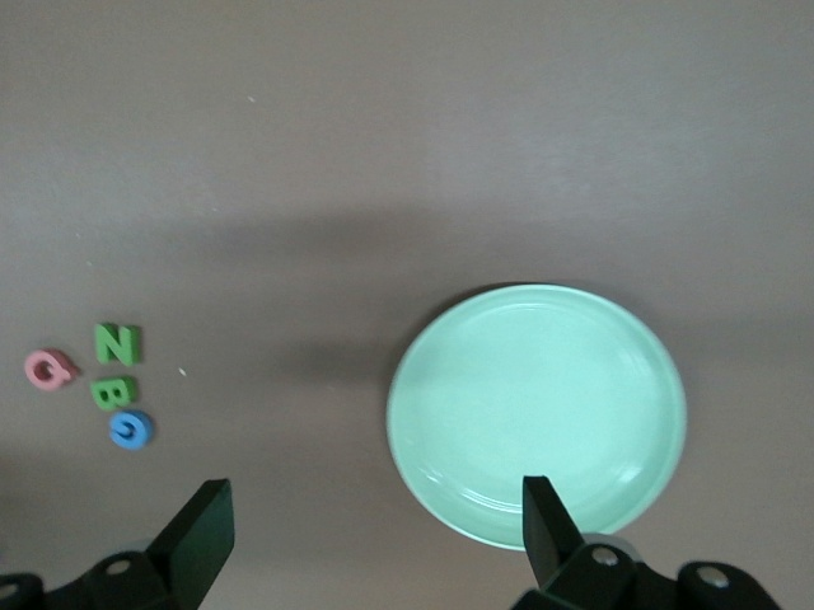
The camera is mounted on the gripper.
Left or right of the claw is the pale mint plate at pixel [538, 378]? right
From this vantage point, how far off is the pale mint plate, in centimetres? 35.2
